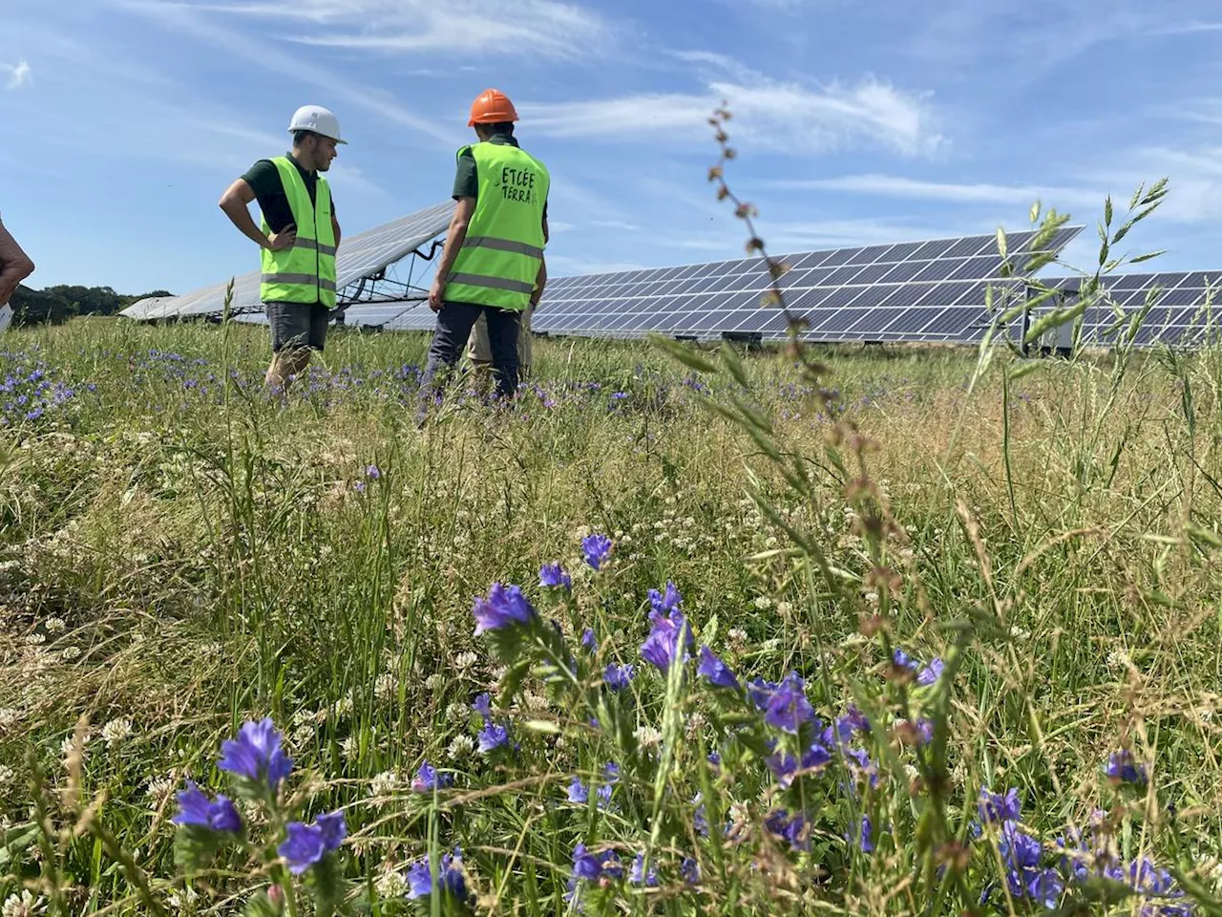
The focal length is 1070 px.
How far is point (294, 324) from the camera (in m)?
5.005
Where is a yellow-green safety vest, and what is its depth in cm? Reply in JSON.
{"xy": [501, 230], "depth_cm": 486.7}
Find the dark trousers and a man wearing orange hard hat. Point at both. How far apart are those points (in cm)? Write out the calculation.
Dark trousers: at (457, 341), depth: about 484.7 cm
Man wearing orange hard hat: at (489, 245), depth: about 484.4 cm
Offset across the image: about 45.3 cm
Depth offset = 484.7 - 484.4 = 0.3 cm
Total distance = sqrt(offset across the image^2 + depth offset^2) = sqrt(45.3^2 + 0.3^2) = 45.3 cm
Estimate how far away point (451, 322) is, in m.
4.823
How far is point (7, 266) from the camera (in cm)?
376.0
